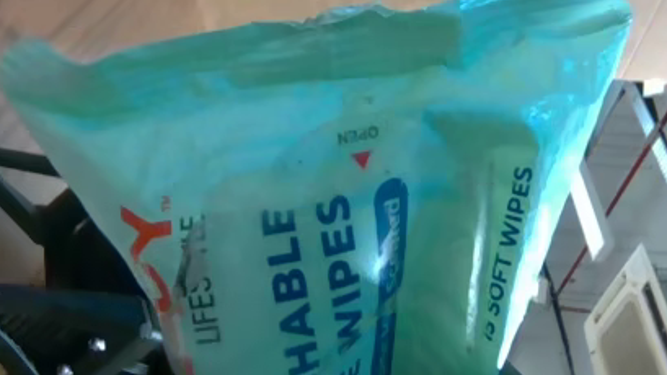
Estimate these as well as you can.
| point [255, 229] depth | 66 millimeters |
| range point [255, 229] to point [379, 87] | 24 millimeters |
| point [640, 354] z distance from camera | 3280 millimeters |
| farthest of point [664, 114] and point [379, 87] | Point [664, 114] |
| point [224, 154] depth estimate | 66 millimeters |
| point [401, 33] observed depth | 67 millimeters |
